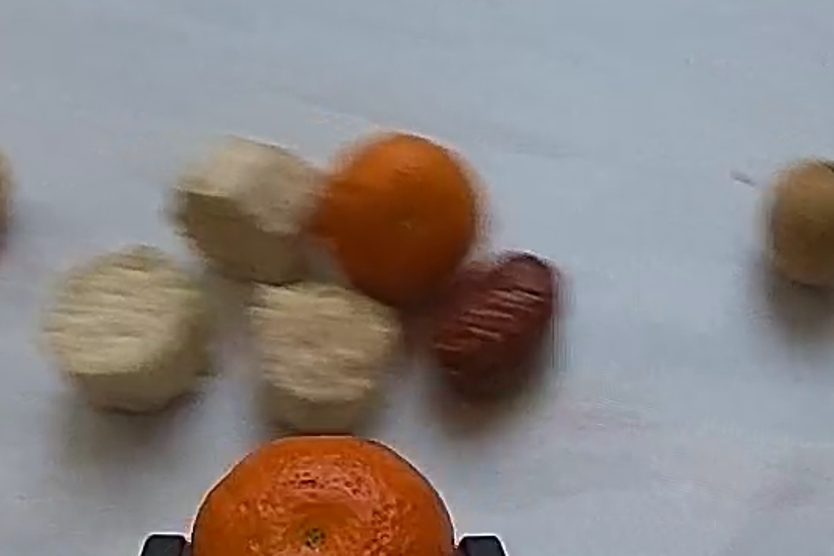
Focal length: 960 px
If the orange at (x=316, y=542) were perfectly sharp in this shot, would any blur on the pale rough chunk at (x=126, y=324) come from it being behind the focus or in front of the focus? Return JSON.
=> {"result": "behind the focus"}
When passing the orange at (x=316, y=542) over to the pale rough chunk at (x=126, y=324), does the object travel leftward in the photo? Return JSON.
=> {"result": "yes"}
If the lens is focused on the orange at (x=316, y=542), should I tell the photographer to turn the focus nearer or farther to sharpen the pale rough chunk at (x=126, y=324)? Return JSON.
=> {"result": "farther"}
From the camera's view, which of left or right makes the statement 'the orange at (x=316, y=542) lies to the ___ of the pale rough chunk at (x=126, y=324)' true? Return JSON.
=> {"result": "right"}
